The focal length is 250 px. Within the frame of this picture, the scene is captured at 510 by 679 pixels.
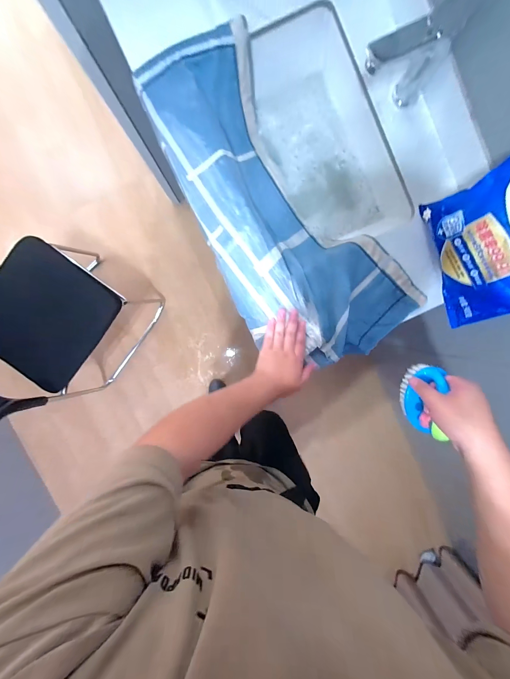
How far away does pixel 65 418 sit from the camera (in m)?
1.296

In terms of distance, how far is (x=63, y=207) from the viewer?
123.9cm

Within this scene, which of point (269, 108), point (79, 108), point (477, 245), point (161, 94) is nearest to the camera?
point (477, 245)

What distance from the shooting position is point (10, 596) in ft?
0.486

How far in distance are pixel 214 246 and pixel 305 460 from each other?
1708 mm

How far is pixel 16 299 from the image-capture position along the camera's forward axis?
894mm

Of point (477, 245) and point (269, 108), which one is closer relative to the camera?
point (477, 245)

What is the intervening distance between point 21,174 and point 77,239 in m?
0.361

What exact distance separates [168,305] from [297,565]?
4.151 feet

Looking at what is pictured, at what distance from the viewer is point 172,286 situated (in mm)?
1315

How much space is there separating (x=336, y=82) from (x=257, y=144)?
196 mm

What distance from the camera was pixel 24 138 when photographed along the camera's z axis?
3.774 feet

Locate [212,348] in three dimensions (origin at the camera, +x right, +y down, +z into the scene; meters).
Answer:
(-0.229, 0.049, 1.337)

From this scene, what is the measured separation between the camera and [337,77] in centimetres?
51.6

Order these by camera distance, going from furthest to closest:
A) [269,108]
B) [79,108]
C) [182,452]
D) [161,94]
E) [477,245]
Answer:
[79,108] → [269,108] → [161,94] → [477,245] → [182,452]

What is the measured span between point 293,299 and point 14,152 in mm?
1569

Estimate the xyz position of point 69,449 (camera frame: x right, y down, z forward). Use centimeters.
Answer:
(-97.3, 57.9, 131.5)

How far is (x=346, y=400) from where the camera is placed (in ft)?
5.749

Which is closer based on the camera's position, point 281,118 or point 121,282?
point 281,118

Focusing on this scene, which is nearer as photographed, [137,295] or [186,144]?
[186,144]

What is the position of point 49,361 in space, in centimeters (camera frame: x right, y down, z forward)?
(-75.7, 8.1, 92.4)

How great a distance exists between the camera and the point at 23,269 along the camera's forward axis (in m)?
0.879

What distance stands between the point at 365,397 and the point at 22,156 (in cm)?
226.7
